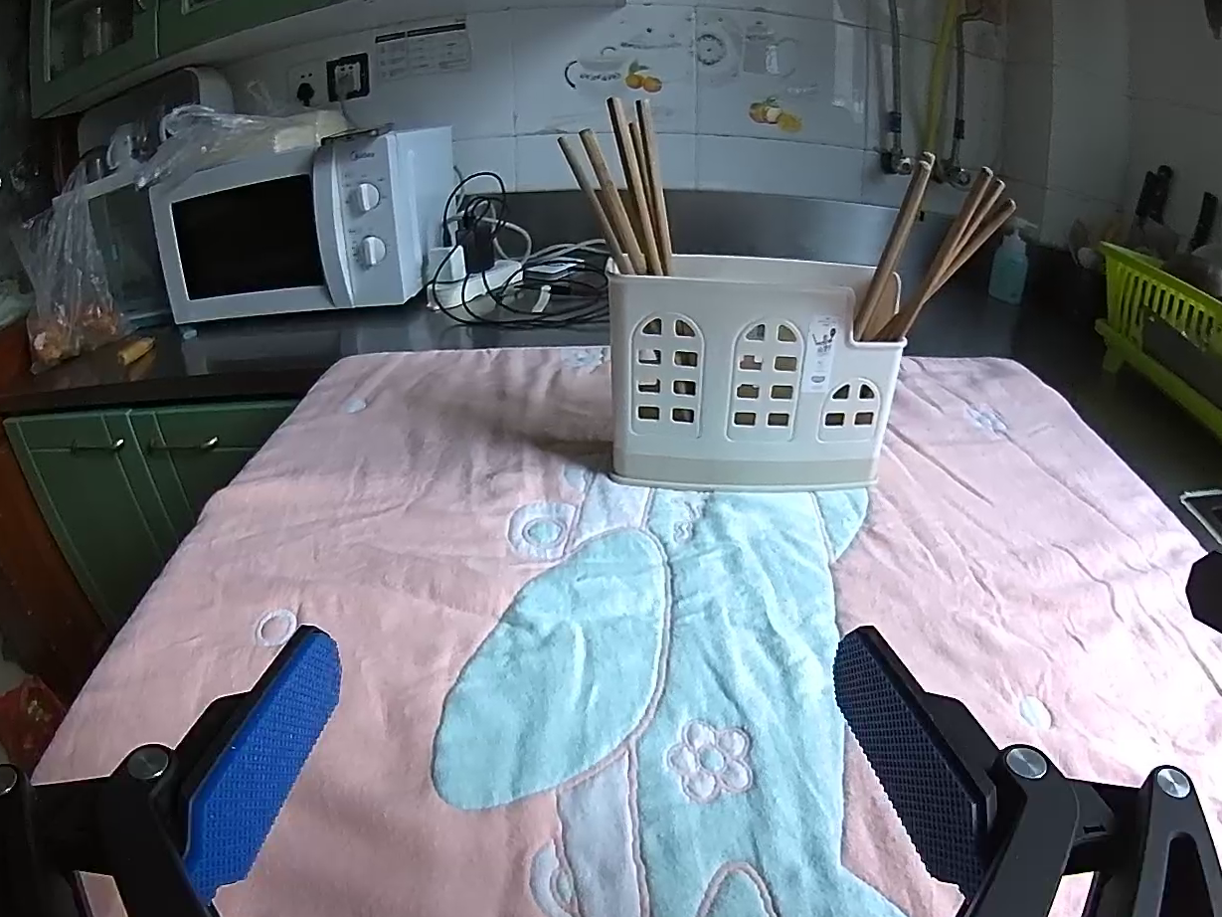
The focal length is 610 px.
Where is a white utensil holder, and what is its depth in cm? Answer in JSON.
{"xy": [744, 383], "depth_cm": 36.9}
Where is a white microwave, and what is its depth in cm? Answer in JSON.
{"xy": [335, 226], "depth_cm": 73.1}
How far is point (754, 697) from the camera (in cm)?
26.3
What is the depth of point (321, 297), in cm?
80.2
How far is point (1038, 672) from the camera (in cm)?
24.7
